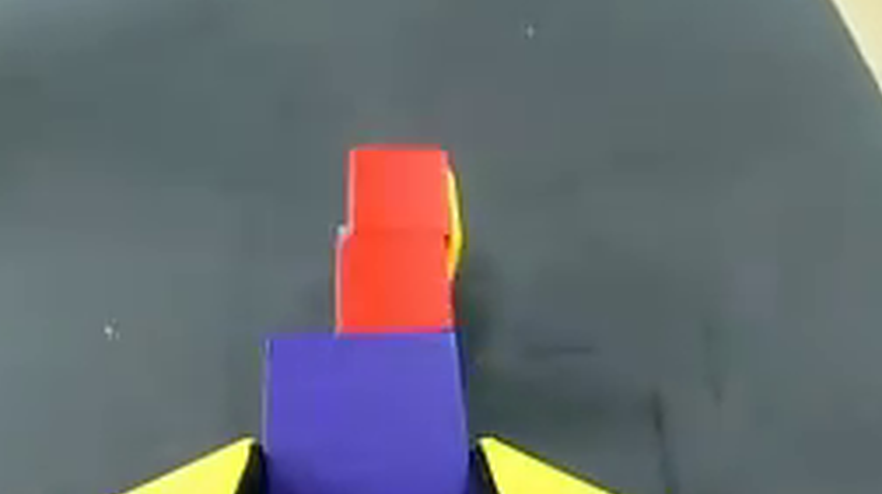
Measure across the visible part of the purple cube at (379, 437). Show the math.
Actual size ≈ 2.9 cm
Endpoints: (264, 437), (467, 437)
Size in the image = 467 − 264 = 203 px
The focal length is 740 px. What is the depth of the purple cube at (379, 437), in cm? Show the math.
Distance from the camera = focal length × actual size ÷ size in the image = 740 × 2.9 ÷ 203 = 10.6 cm
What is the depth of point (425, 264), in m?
0.20
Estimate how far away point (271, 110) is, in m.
0.39
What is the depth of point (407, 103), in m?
0.40
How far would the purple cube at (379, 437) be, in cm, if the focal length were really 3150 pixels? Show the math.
Distance from the camera = focal length × actual size ÷ size in the image = 3150 × 2.9 ÷ 203 = 45.0 cm
